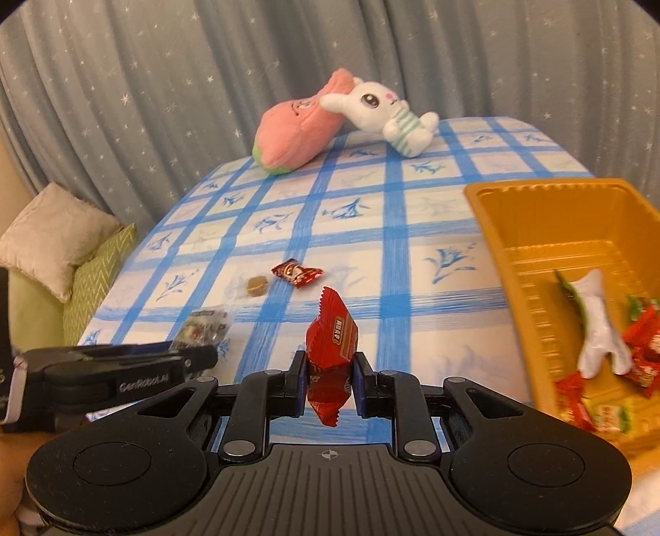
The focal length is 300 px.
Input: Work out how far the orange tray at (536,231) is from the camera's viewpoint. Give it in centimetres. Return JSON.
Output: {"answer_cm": 26.2}
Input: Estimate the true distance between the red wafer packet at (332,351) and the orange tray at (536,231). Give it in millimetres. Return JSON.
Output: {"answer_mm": 265}
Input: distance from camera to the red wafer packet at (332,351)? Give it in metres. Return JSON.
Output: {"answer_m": 0.125}
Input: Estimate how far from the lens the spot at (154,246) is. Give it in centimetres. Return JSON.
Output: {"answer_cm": 50.6}
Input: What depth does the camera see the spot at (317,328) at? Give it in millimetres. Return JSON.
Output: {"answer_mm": 130}
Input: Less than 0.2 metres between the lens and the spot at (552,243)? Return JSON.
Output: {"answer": false}
